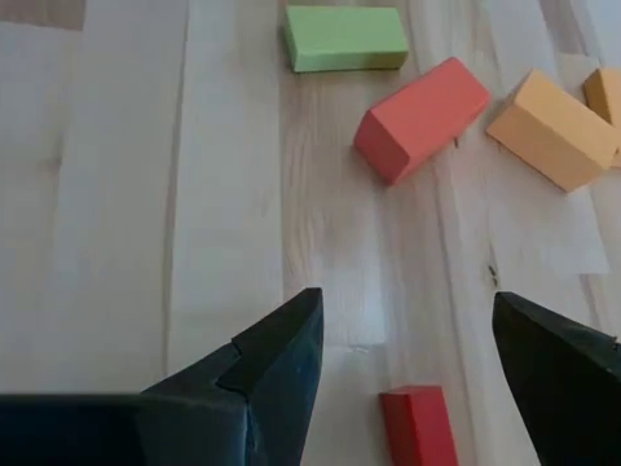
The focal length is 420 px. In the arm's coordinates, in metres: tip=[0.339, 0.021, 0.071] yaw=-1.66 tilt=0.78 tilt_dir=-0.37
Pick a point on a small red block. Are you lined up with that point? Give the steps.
Small red block: pixel (415, 423)
Spot straight below the gripper: (352, 345)
Error right in the picture ≈ 0.018 m
Error up in the picture ≈ -0.031 m
Picture right, in the arm's axes = (cos(yaw), sin(yaw)) = (cos(-1.66), sin(-1.66)) = (-0.089, -0.996)
Picture up, in the arm's axes = (-sin(yaw), cos(yaw)) = (0.996, -0.089)
Move = error right * picture right + error up * picture up = 0.018 * (-0.089, -0.996) + (-0.031) * (0.996, -0.089) = (-0.032, -0.015) m
Goal = tip + move = (0.339, 0.021) + (-0.032, -0.015) = (0.307, 0.006) m
Length of the move = sqrt((-0.032)^2 + (-0.015)^2) = 0.035 m
Lined up (within 0.02 m)? 0.035 >= 0.02, so no
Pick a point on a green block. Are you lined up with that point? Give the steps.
Green block: pixel (346, 38)
Spot straight below the gripper: (352, 345)
Error right in the picture ≈ -0.011 m
Error up in the picture ≈ 0.147 m
Picture right, in the arm's axes = (cos(yaw), sin(yaw)) = (cos(-1.66), sin(-1.66)) = (-0.089, -0.996)
Picture up, in the arm's axes = (-sin(yaw), cos(yaw)) = (0.996, -0.089)
Move = error right * picture right + error up * picture up = -0.011 * (-0.089, -0.996) + 0.147 * (0.996, -0.089) = (0.147, -0.002) m
Goal = tip + move = (0.339, 0.021) + (0.147, -0.002) = (0.486, 0.019) m
Length of the move = sqrt(0.147^2 + (-0.002)^2) = 0.147 m
Lined up (within 0.02 m)? 0.147 >= 0.02, so no
